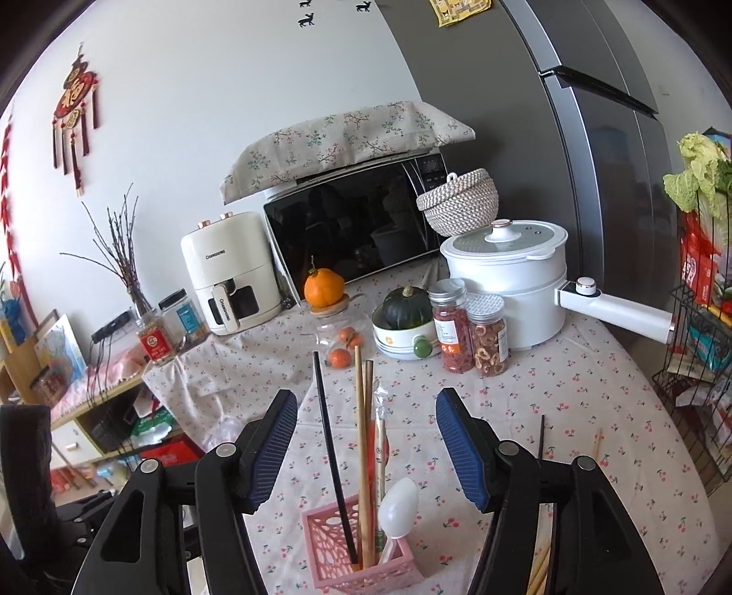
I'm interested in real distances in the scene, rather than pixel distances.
Input: What distance separates the point at [187, 365] from the point at [331, 387]? Roughly is fine.
Output: Roughly 44 cm.
Input: what is distance of the point at [351, 544] to the camera
Roughly is fine.
Output: About 19 cm from the camera.
Input: What is the distance between the point at [565, 239] and the point at [351, 544], measured point to point? Roughly is fine.
Output: They're about 48 cm apart.
Input: Say the depth of the point at [331, 387]. Roughly is fine.
Output: About 52 cm from the camera.
Input: Checking: how far is the point at [383, 363] from the point at [174, 125]? Roughly is fine.
Output: Approximately 102 cm.
